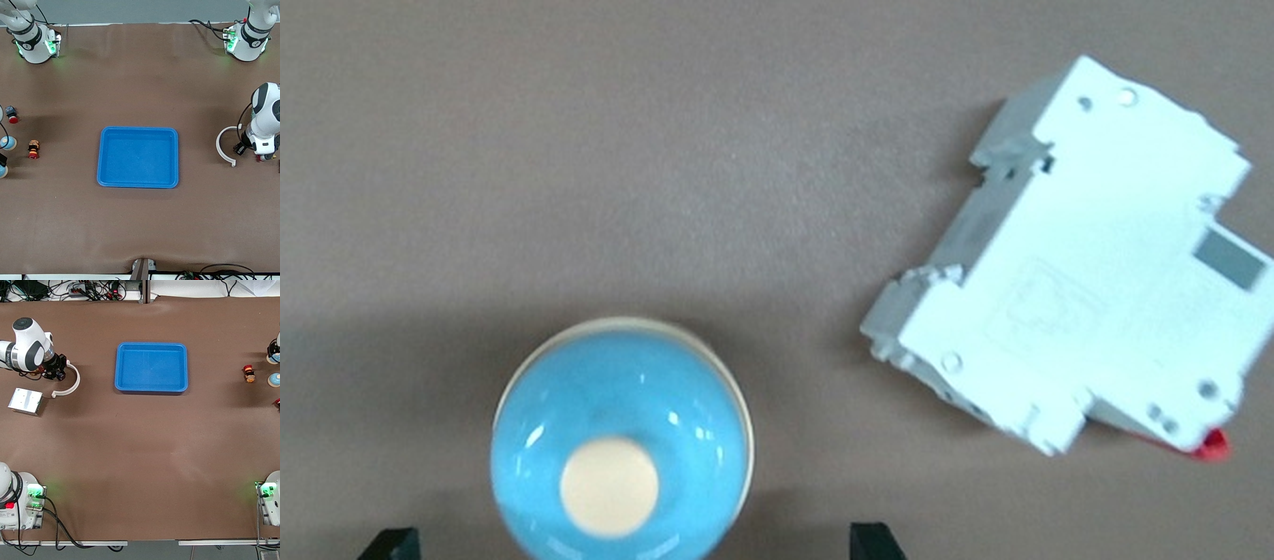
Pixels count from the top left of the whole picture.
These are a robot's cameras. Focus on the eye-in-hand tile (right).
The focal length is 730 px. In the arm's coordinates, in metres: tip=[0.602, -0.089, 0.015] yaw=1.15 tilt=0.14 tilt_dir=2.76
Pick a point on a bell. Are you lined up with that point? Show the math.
Bell: at (621, 456)
Spot straight below the gripper: (635, 540)
Error right in the image: about -0.001 m
Error up in the image: about 0.022 m
Image right, in the arm's axes = (cos(yaw), sin(yaw)) = (cos(1.15), sin(1.15)) = (0.408, 0.913)
Image up, in the arm's axes = (-sin(yaw), cos(yaw)) = (-0.913, 0.408)
Move = error right * image right + error up * image up = -0.001 * (0.408, 0.913) + 0.022 * (-0.913, 0.408) = (-0.020, 0.008) m
New position = tip + move = (0.602, -0.089) + (-0.020, 0.008) = (0.582, -0.081) m
Distance to move = sqrt((-0.020)^2 + 0.008^2) = 0.022 m
Lined up (within 0.02 m)? 0.022 >= 0.02, so no
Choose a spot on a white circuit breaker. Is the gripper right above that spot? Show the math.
White circuit breaker: at (1073, 281)
Spot straight below the gripper: (635, 540)
Error right in the image: about 0.093 m
Error up in the image: about 0.057 m
Image right, in the arm's axes = (cos(yaw), sin(yaw)) = (cos(1.15), sin(1.15)) = (0.408, 0.913)
Image up, in the arm's axes = (-sin(yaw), cos(yaw)) = (-0.913, 0.408)
Move = error right * image right + error up * image up = 0.093 * (0.408, 0.913) + 0.057 * (-0.913, 0.408) = (-0.014, 0.108) m
New position = tip + move = (0.602, -0.089) + (-0.014, 0.108) = (0.588, 0.019) m
Distance to move = sqrt((-0.014)^2 + 0.108^2) = 0.109 m
Lined up (within 0.02 m)? 0.109 >= 0.02, so no
